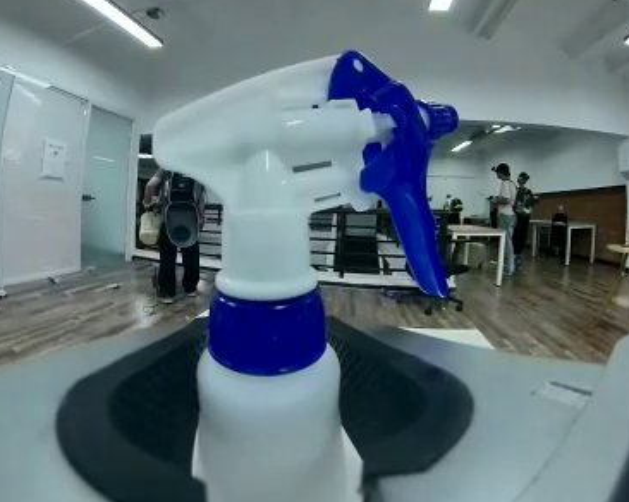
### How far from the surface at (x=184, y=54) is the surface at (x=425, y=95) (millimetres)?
Approx. 3637 mm.

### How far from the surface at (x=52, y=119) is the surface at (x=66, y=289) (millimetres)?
Approx. 2064 mm.

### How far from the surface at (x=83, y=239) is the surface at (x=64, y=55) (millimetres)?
Approx. 2508 mm.

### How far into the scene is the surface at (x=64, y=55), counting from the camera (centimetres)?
Approx. 167.2 cm.

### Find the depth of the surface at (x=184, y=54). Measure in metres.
Approx. 2.968 m.

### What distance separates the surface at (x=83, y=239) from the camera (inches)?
Approx. 106.9 in.

